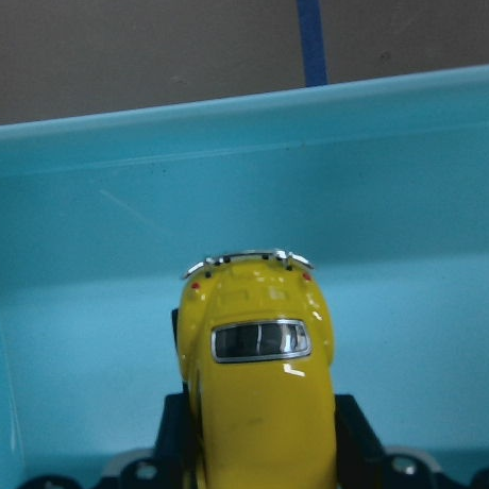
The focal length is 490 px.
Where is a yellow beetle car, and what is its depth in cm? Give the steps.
Location: (255, 337)
Edge pixels: (181, 376), (328, 374)
Size in the image = √((328 - 181)² + (376 - 374)²) = 147 px
Physical size ≈ 4.2 cm
Depth = focal length · physical size / size in the image = 490 · 4.2 / 147 = 14.0 cm
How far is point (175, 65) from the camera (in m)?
0.240
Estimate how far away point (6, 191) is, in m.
0.256
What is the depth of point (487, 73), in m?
0.137
